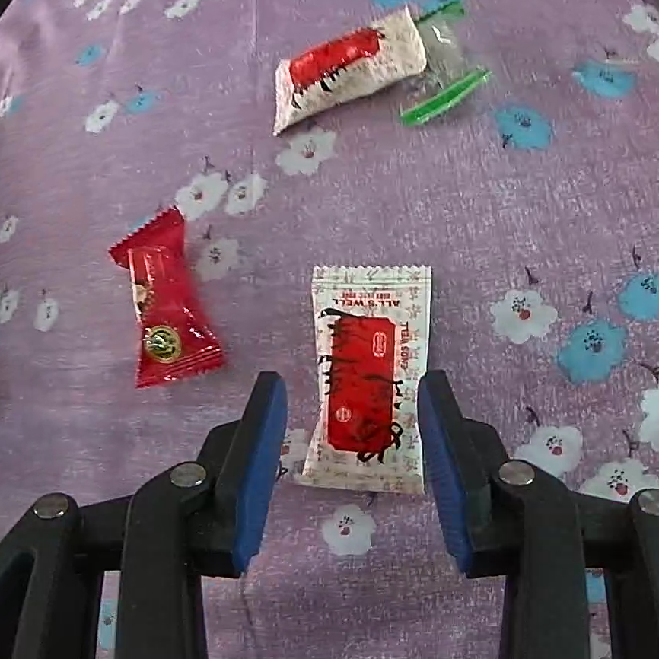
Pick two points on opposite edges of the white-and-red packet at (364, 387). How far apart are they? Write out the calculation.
True size ~ 6.8 cm
Edges: (360, 490), (369, 267)
Size in pixels = sqrt((369 - 360)**2 + (490 - 267)**2) = 223 px
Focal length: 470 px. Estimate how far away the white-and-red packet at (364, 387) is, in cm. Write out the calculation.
Distance from the camera = focal length * true size / size in pixels = 470 * 6.8 / 223 = 14.3 cm
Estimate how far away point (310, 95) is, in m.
0.181
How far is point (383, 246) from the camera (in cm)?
16.2
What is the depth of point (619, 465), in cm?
11.3
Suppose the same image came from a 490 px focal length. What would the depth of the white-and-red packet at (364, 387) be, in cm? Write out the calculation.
Distance from the camera = focal length * true size / size in pixels = 490 * 6.8 / 223 = 14.9 cm
